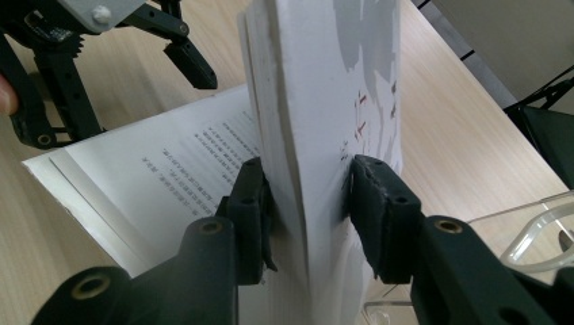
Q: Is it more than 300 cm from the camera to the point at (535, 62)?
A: No
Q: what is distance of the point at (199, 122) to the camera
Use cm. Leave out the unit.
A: 18.7
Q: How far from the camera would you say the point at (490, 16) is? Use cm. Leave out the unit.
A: 133.6
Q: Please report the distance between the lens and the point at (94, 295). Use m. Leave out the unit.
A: 0.049
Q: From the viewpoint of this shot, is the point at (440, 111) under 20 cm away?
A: No
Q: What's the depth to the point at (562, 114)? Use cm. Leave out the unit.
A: 96.1
